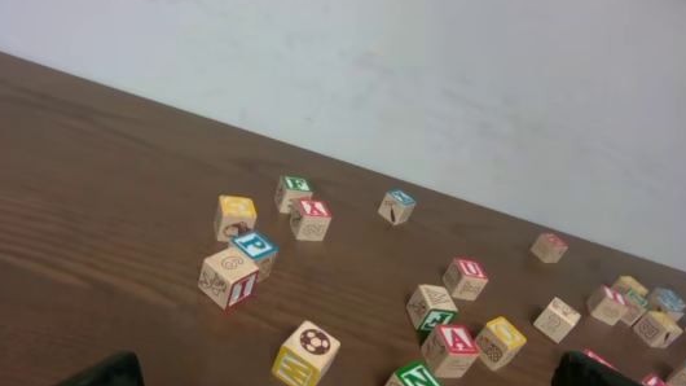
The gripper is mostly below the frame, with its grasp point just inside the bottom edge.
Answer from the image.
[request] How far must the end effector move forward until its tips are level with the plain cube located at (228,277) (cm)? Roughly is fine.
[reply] 18cm.
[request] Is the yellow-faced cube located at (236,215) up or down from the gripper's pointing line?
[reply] Down.
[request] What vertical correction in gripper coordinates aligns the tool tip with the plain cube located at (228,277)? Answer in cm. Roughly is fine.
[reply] Down: 9cm.
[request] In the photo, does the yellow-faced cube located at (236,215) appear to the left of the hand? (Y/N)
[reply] Y.
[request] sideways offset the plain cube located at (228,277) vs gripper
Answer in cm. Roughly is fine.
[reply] Left: 8cm.
